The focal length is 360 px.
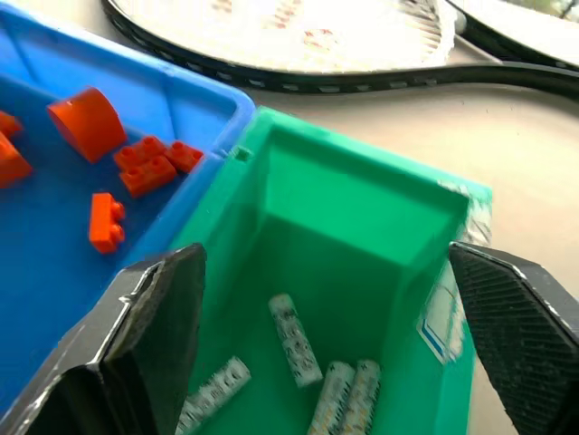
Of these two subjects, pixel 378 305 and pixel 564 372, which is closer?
pixel 564 372

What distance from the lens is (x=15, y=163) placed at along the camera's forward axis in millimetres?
209

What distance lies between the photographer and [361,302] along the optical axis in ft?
0.647

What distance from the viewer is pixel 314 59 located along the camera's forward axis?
0.306m

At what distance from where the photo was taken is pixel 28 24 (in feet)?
0.697

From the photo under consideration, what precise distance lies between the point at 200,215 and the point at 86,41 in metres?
0.144

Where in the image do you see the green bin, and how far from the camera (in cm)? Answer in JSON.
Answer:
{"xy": [362, 195], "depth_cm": 17.5}

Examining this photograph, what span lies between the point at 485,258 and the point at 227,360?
0.136 m

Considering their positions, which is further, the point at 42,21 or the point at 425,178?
the point at 42,21

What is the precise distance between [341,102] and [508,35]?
189 millimetres

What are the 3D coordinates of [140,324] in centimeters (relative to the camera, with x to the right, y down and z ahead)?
(-2.5, 1.9, 6.1)

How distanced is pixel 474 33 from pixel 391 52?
0.095 m

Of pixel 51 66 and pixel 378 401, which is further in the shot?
pixel 51 66

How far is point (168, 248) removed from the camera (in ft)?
0.483

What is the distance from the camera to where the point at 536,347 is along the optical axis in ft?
0.210

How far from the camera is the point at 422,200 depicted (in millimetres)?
164

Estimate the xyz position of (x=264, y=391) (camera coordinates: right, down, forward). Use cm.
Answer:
(-1.0, 8.5, 17.3)

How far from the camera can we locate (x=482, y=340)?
83 mm
